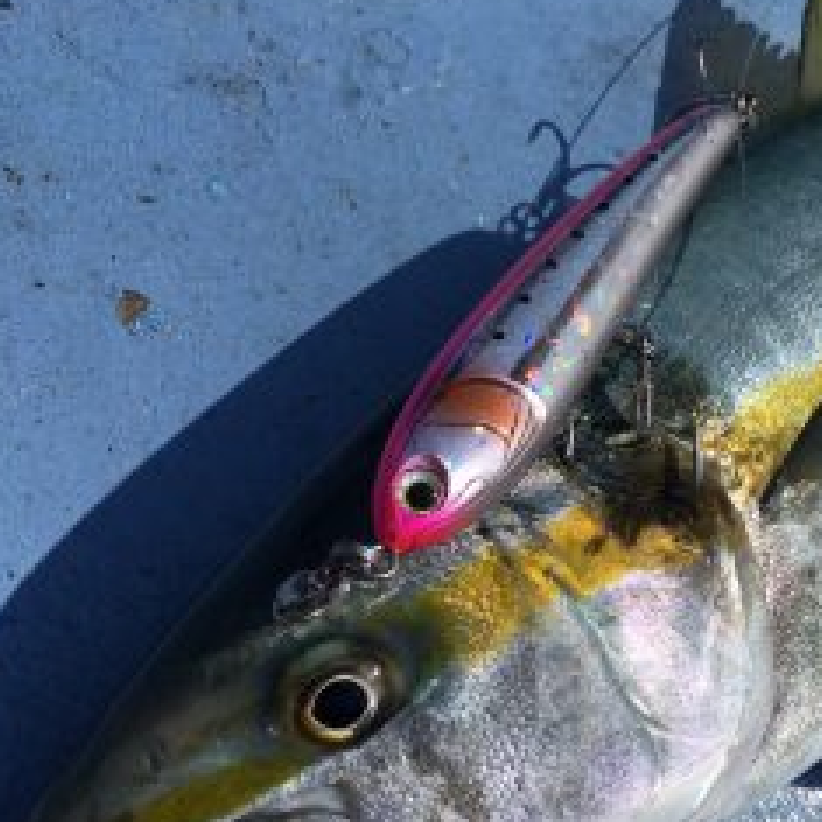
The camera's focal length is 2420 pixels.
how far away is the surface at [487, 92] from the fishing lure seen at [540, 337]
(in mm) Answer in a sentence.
The 3D distance between the fishing lure seen at [540, 337] and the surface at [487, 92] comes to 198mm.
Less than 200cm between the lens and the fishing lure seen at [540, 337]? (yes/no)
Yes
